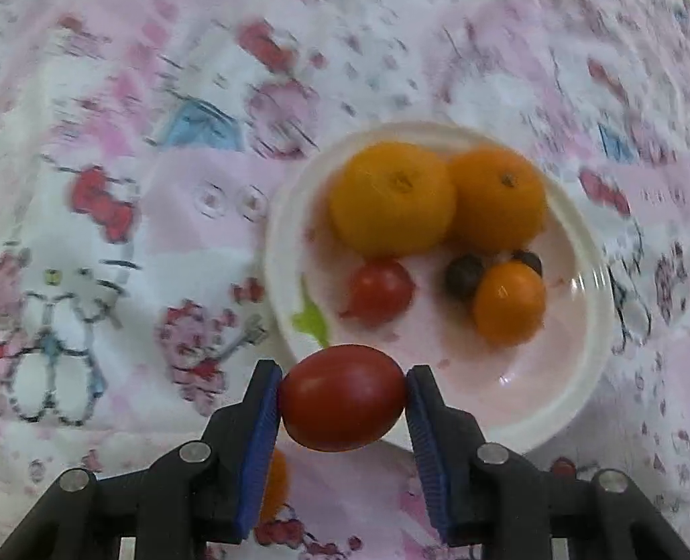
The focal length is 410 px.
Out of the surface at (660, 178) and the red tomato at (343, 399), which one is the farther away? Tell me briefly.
the surface at (660, 178)
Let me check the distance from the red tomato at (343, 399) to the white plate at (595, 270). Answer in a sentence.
The distance is about 19.3 cm.
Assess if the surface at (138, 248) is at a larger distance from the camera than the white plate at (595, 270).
no
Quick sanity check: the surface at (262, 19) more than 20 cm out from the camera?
yes
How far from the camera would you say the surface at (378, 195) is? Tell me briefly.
Maybe 18.4 cm.
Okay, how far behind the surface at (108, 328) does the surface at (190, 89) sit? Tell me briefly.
5.7 cm.
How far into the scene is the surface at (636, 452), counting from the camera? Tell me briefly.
Estimated at 18.9 cm.
